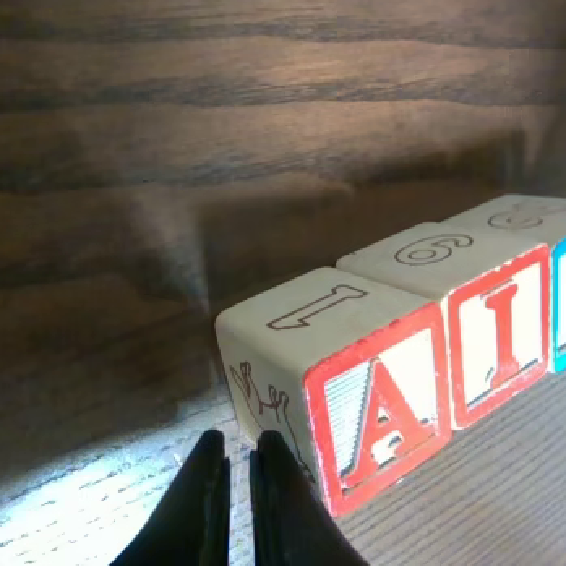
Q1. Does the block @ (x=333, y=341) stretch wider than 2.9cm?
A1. yes

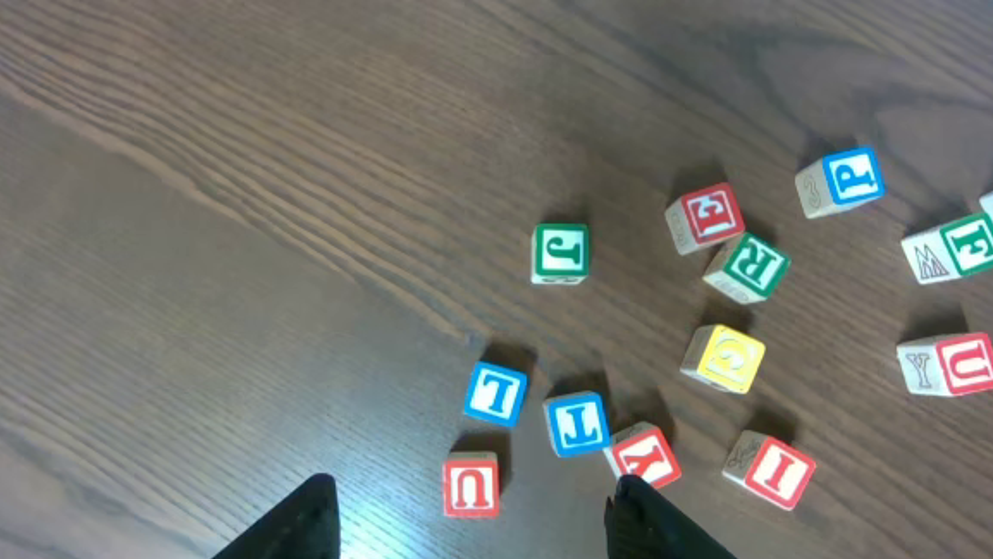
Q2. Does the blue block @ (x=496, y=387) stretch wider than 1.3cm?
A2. yes

